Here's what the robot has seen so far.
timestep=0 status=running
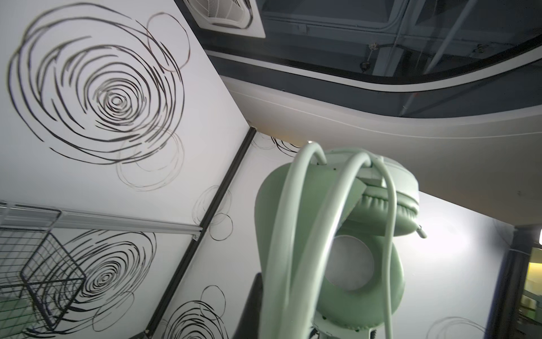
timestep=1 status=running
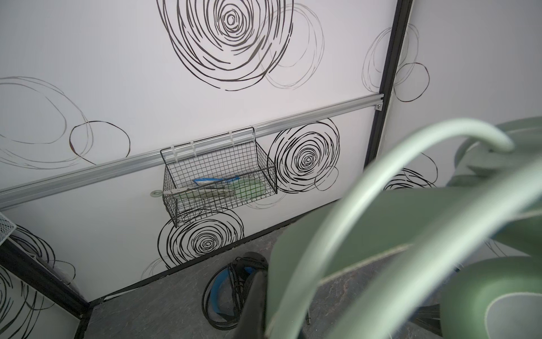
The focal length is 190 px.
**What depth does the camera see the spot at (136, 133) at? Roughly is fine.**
49 centimeters

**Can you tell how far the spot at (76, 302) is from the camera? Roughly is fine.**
61 centimeters

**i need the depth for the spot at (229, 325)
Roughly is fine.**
52 centimeters

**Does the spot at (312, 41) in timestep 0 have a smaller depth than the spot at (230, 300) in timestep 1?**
no

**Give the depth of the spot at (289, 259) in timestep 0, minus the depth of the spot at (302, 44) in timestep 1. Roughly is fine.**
-47 centimeters

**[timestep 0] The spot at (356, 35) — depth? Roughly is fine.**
184 centimeters

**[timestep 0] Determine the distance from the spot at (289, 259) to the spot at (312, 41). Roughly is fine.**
253 centimeters

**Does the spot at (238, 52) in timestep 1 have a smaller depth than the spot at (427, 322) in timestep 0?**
yes

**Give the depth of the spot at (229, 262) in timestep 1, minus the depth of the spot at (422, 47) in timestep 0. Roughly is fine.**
-98 centimeters

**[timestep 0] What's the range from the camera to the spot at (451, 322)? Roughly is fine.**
58 centimeters

